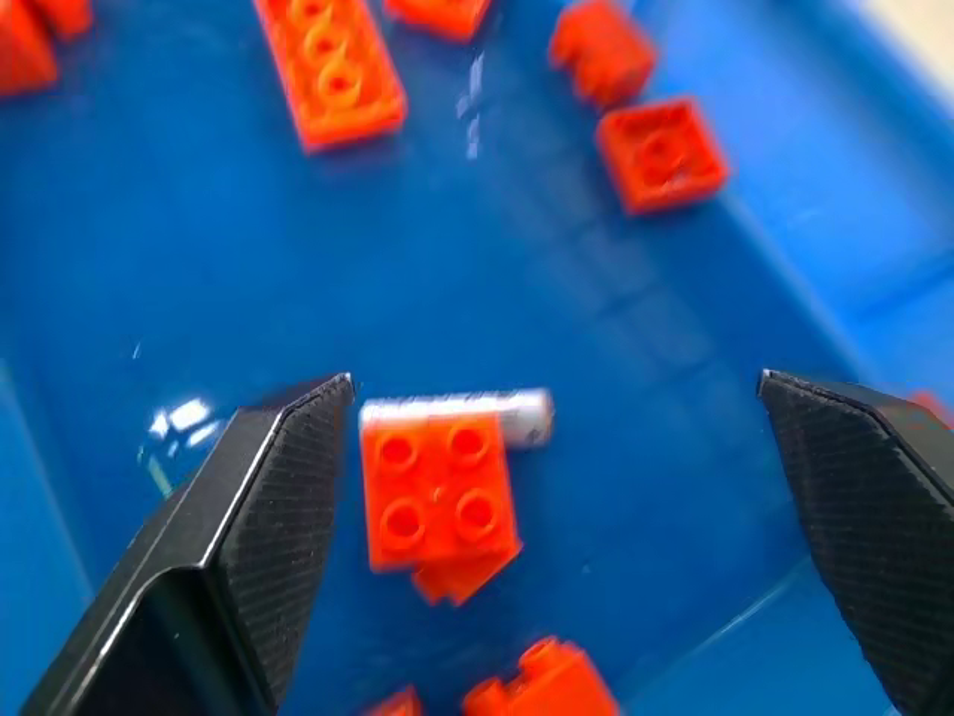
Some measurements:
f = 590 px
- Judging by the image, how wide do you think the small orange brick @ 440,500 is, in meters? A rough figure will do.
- 0.03m.
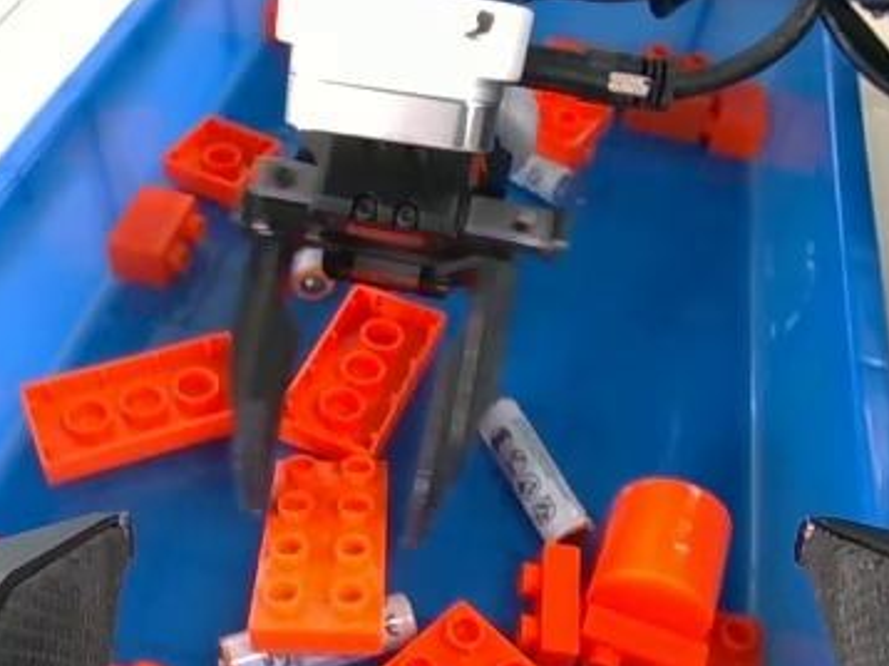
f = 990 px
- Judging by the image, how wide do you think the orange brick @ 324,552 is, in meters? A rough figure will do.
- 0.03m.
